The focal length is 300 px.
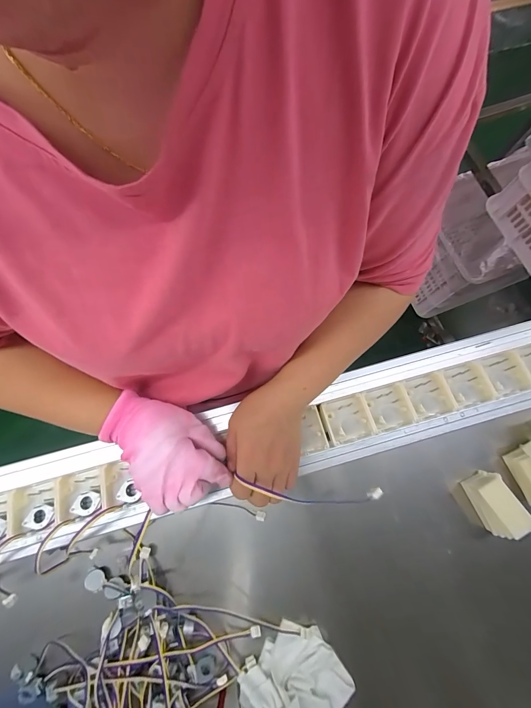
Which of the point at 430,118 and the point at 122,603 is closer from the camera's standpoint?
the point at 430,118

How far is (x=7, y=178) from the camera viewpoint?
154 millimetres

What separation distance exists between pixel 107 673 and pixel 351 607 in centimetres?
161.4

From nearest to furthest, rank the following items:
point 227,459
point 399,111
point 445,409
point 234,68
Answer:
point 234,68
point 399,111
point 227,459
point 445,409

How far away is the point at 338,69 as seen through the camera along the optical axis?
0.483 feet

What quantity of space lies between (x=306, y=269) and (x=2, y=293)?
0.656 feet

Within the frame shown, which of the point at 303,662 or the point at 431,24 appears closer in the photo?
the point at 431,24

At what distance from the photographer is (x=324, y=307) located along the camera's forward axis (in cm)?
25.5

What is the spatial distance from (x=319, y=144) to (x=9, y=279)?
0.199 meters

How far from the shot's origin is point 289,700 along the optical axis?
374 millimetres

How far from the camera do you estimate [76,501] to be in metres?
0.331

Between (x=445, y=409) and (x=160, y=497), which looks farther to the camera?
(x=445, y=409)

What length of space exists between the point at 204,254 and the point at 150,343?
0.084 metres

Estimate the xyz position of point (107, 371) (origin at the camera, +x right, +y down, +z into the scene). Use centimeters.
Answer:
(-13.0, 1.5, 25.0)

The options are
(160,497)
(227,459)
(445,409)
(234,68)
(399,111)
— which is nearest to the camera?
(234,68)

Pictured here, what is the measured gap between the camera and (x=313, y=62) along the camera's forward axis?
145 mm

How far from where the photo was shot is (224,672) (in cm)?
40.7

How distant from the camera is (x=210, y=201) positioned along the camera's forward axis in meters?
0.178

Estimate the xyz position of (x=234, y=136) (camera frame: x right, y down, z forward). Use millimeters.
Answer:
(-16, -115, 160)

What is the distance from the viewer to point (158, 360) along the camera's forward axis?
9.95 inches

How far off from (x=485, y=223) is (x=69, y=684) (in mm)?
1829

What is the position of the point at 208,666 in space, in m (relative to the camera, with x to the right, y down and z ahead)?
(-0.076, 0.419, 0.405)

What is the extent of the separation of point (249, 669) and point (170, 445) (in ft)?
1.166
